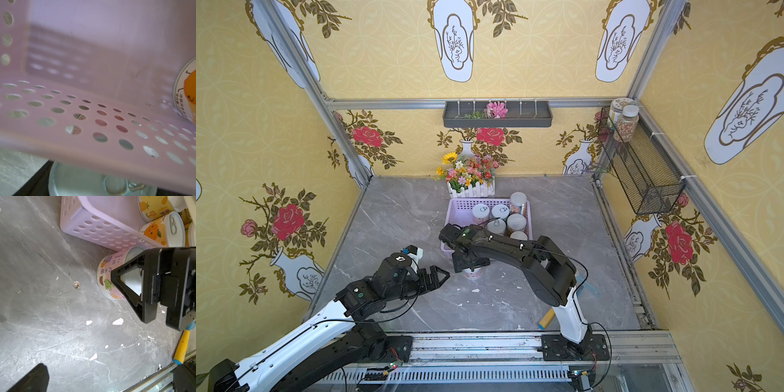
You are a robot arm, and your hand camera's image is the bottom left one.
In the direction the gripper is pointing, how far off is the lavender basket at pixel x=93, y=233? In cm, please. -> 12.5
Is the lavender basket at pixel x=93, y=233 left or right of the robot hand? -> left
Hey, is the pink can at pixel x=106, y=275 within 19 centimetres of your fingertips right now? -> yes
